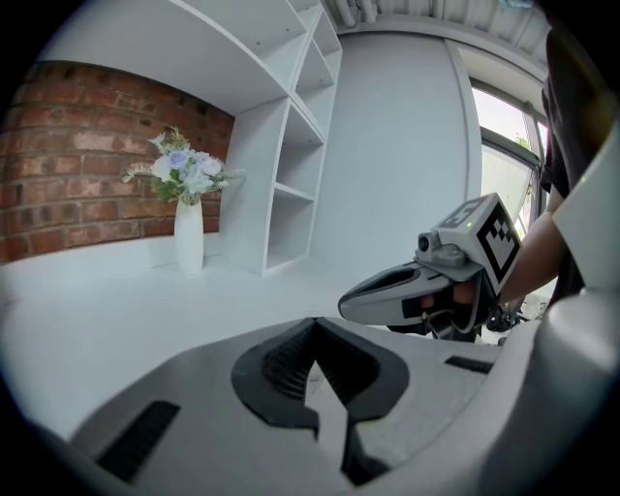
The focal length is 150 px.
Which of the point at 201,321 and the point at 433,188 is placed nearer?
the point at 201,321

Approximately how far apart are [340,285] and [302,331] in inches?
14.71

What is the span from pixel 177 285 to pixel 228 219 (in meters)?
0.255

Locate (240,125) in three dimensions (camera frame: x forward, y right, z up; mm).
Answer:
(371, -232, 402)

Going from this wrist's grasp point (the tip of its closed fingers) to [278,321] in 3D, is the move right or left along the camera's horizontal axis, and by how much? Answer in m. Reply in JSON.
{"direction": "left", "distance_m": 0.068}

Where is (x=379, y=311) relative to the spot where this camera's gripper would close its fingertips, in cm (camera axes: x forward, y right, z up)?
(0.6, 5.2, -0.3)

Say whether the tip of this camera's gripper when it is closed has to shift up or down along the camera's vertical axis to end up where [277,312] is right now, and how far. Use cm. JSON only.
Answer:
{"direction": "down", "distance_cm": 7.6}

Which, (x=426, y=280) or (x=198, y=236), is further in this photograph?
(x=198, y=236)

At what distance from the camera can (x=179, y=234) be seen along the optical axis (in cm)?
28.2

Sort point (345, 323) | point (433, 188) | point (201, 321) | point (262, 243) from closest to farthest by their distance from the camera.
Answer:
point (345, 323) → point (201, 321) → point (262, 243) → point (433, 188)

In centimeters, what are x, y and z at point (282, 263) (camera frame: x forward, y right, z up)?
(48.6, -9.8, -5.6)

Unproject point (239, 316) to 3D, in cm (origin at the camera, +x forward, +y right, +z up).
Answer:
(23.8, -13.1, -12.6)

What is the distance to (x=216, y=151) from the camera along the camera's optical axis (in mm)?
439

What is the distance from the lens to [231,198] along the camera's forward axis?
0.422 metres

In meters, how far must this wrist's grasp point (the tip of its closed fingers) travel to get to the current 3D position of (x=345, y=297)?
0.043

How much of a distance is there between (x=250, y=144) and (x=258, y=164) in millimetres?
82

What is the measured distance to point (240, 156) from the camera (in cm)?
38.4

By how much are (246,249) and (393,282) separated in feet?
1.283

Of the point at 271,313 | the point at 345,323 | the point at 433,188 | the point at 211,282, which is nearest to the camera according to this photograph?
the point at 345,323

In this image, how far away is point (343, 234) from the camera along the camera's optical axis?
2.093 ft

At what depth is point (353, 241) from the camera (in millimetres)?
632

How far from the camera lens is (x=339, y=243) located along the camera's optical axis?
0.648 metres

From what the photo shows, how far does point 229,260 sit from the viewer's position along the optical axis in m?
0.458

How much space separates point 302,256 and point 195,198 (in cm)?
45.8

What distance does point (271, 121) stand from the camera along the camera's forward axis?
0.322 m

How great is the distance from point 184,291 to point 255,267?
196mm
